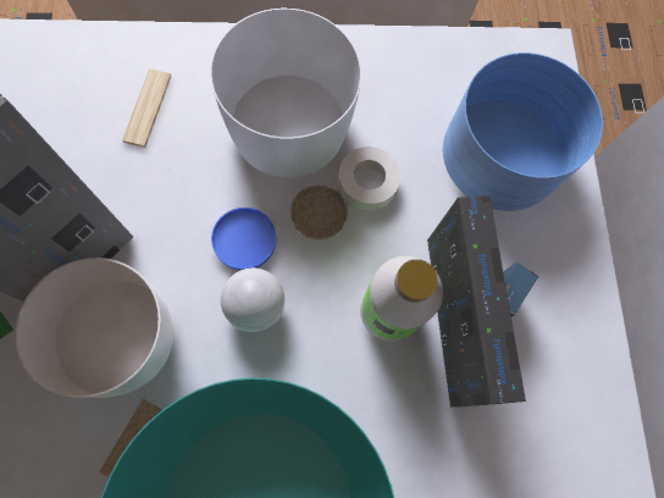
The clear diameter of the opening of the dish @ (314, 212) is 5.3 centimeters.
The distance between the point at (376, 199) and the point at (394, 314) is 14.9 centimeters.
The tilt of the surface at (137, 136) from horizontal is 1°.
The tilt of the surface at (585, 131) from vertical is 0°.
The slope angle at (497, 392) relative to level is 0°.
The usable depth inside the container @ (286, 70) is 9.3 centimeters.
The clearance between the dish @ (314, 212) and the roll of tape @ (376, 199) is 0.4 centimeters.
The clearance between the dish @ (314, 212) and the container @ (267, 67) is 1.6 centimeters.
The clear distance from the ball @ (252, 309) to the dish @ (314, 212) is 5.4 centimeters.
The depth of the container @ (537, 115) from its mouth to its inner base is 8.0 centimeters.
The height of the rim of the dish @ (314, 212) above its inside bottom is 1.0 centimeters.
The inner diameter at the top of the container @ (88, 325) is 10.8 centimeters.
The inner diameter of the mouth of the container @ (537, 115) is 12.6 centimeters.
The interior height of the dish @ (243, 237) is 0.7 centimeters.
